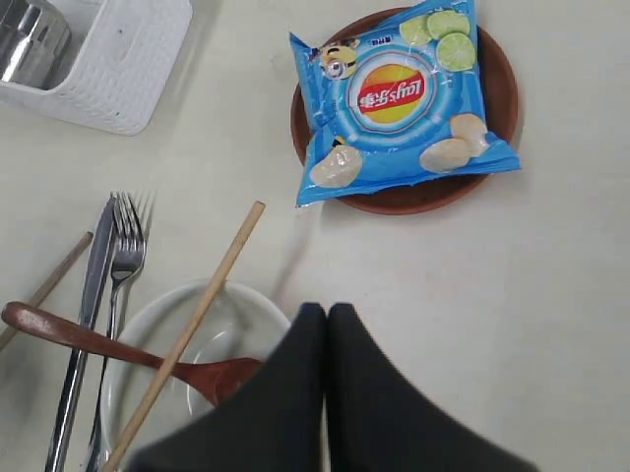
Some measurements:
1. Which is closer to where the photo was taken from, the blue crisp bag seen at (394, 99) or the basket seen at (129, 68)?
blue crisp bag
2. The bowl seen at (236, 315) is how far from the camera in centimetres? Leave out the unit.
31.4
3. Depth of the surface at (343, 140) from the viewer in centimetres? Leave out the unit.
29.9
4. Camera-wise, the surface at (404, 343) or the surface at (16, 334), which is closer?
surface at (404, 343)
